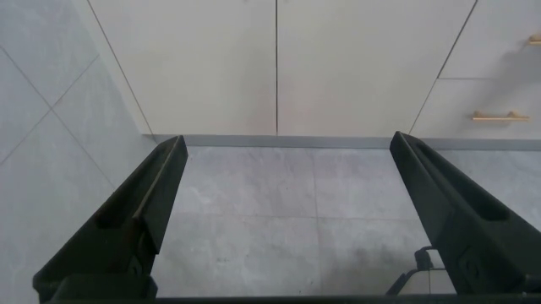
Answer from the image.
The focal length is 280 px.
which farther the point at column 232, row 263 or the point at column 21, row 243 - The point at column 232, row 263
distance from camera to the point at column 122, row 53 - 70.6 cm
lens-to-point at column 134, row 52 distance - 70.2 cm
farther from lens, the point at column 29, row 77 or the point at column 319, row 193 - The point at column 319, row 193
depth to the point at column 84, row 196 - 65.4 cm
